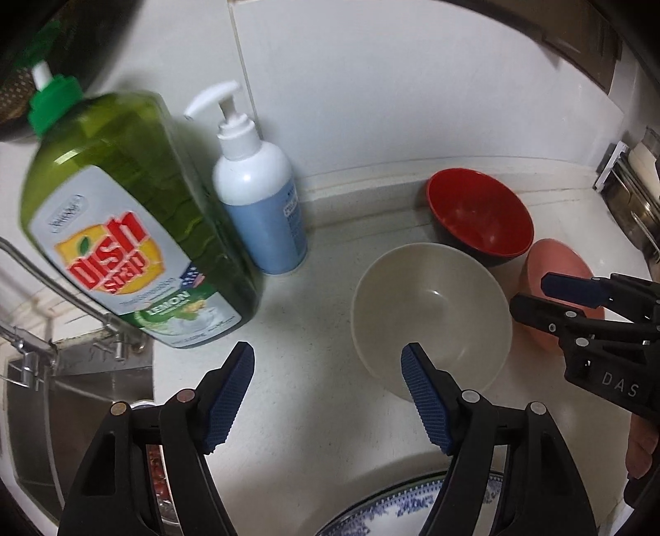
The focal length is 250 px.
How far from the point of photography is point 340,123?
192 mm

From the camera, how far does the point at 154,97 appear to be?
3.24 inches

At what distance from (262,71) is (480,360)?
0.280m

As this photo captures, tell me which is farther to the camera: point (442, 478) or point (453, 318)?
point (453, 318)

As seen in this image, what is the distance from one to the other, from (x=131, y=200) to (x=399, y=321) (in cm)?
21.3

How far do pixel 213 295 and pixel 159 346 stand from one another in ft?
0.420

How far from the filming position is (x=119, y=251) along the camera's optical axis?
0.314ft

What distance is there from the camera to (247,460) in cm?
16.5

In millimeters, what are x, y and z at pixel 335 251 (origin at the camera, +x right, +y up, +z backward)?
(9, 30, -264)

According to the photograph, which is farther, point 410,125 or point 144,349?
point 144,349

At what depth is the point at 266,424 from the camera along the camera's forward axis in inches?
7.15

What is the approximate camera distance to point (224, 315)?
7.45 inches

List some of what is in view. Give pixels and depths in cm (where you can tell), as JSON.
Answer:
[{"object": "white-blue pump bottle", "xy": [259, 202], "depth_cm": 15.8}, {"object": "pink bowl", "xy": [556, 264]}, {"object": "red bowl", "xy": [478, 217], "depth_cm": 24.9}, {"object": "green dish soap bottle", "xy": [123, 230], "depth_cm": 9.0}, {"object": "white bowl", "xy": [431, 311], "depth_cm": 22.0}, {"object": "blue-patterned plate", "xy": [412, 513]}]

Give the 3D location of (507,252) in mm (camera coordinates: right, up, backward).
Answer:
(184, 28, -210)

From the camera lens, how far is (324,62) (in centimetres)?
14.0

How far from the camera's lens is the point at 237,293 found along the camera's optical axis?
0.191 meters

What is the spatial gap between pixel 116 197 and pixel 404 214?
10.99 inches

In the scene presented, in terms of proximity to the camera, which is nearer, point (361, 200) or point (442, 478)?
point (442, 478)
